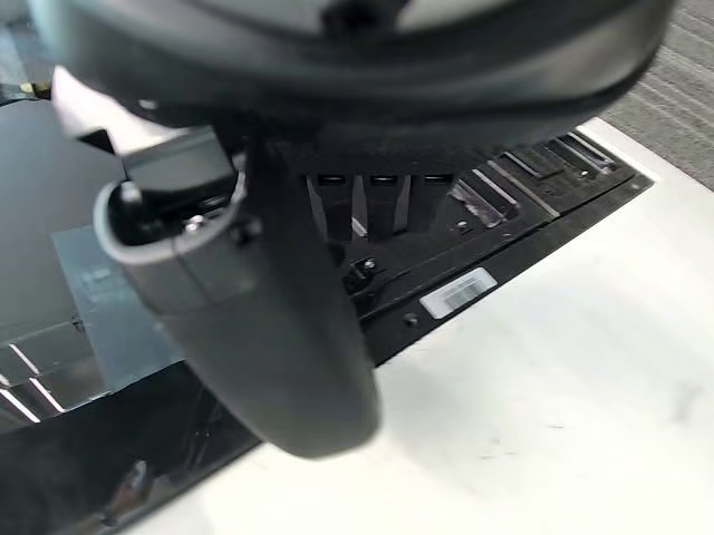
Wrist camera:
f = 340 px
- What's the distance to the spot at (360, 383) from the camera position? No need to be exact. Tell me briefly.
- The spot at (360, 383) sits about 7 centimetres away.
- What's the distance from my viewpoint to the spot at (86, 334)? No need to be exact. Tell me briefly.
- Looks like 13 centimetres.
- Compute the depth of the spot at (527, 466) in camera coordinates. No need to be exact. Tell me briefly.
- About 12 centimetres.
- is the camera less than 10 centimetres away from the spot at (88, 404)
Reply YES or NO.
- NO
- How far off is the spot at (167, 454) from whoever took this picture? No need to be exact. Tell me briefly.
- I'd estimate 11 centimetres.
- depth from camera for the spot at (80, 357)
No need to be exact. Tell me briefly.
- 13 centimetres, roughly.
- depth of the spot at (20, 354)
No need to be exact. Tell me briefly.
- Roughly 12 centimetres from the viewpoint.
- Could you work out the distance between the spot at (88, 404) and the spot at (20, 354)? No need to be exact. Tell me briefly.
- Looks like 4 centimetres.
